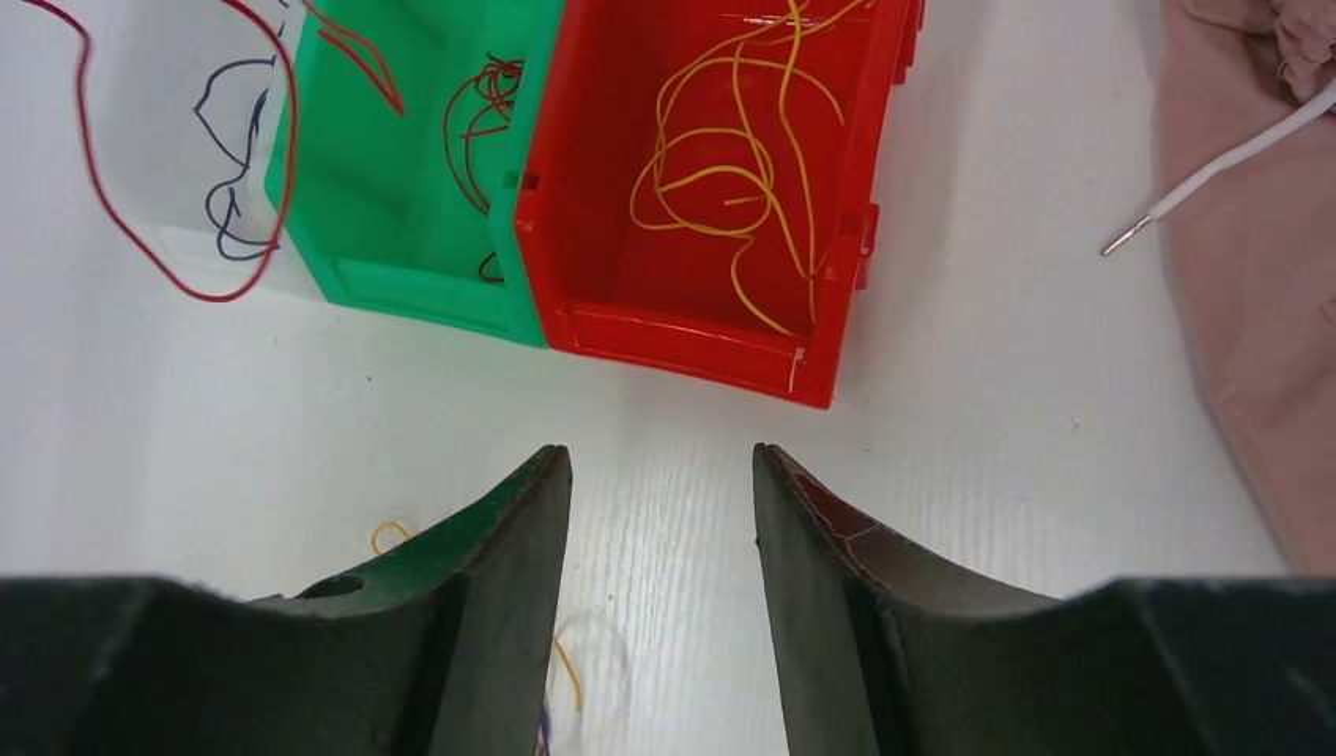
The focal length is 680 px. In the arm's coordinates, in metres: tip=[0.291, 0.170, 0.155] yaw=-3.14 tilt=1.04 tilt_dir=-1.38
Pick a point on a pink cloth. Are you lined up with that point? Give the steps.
Pink cloth: at (1250, 235)
Spot straight below the gripper: (766, 460)
Error right in the picture ≈ 0.166 m
Error up in the picture ≈ 0.074 m
Picture right, in the arm's axes = (cos(yaw), sin(yaw)) = (cos(-3.14), sin(-3.14)) = (-1.000, -0.002)
Picture up, in the arm's axes = (-sin(yaw), cos(yaw)) = (0.002, -1.000)
Move = error right × picture right + error up × picture up = 0.166 × (-1.000, -0.002) + 0.074 × (0.002, -1.000) = (-0.166, -0.074) m
New position = tip + move = (0.291, 0.170) + (-0.166, -0.074) = (0.125, 0.096) m
Length of the move = √((-0.166)² + (-0.074)²) = 0.182 m
Lined up (within 0.02 m)? 0.182 ≥ 0.02, so no
